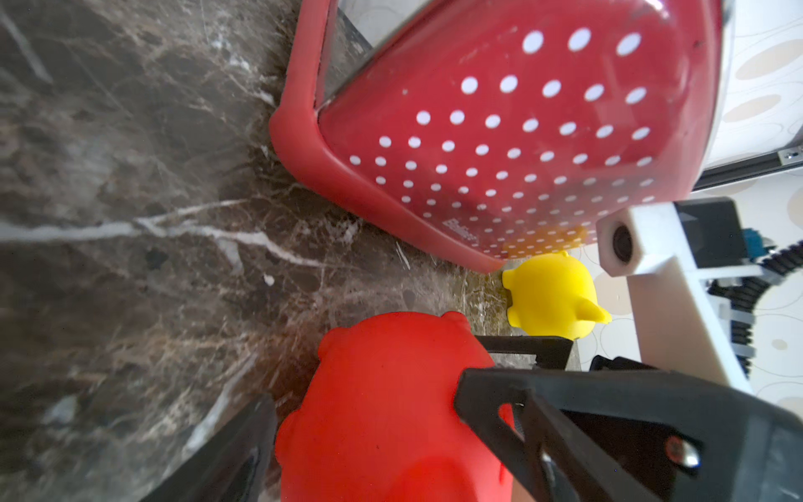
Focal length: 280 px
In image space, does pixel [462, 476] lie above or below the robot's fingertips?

below

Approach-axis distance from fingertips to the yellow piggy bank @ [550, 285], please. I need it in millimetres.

235 millimetres

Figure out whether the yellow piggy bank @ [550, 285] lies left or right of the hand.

right

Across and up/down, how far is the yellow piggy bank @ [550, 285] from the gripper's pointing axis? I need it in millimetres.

193 millimetres to the right, 108 millimetres down

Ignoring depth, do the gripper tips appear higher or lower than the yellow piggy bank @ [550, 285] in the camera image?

lower

